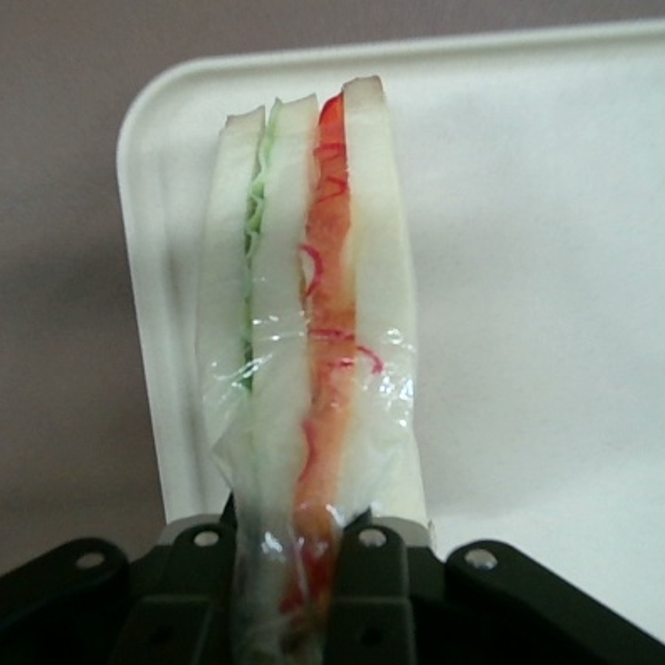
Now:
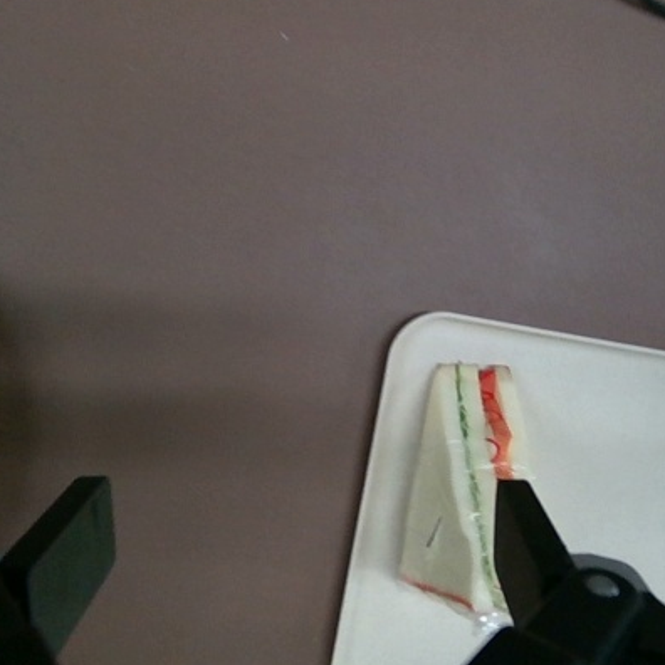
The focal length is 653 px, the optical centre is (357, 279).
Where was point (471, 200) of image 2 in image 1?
out of view
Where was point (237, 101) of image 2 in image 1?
out of view
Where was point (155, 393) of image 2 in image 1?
out of view
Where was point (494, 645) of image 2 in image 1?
on the gripper
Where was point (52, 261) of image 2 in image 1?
out of view
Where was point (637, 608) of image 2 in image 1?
on the gripper
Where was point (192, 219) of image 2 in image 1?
out of view
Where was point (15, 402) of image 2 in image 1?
out of view
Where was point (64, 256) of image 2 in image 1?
out of view
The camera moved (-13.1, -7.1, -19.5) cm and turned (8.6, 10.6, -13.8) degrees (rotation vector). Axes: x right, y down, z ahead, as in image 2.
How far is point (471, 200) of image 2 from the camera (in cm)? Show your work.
Same point in image 1: out of view, so can't triangulate
Estimated depth ≈ 41.6 cm
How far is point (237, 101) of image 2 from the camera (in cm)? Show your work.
Same point in image 1: out of view, so can't triangulate
Estimated depth ≈ 39.7 cm
